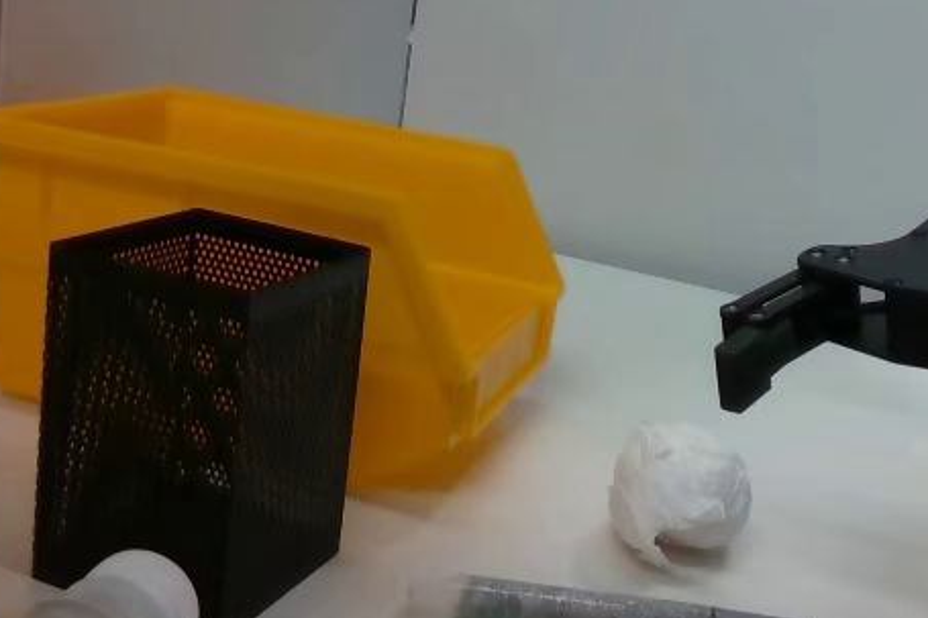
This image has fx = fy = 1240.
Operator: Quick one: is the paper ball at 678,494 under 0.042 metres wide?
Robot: Nope
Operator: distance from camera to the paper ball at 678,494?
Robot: Somewhere near 0.445 metres.
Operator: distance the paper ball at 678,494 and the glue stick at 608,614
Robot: roughly 0.060 metres
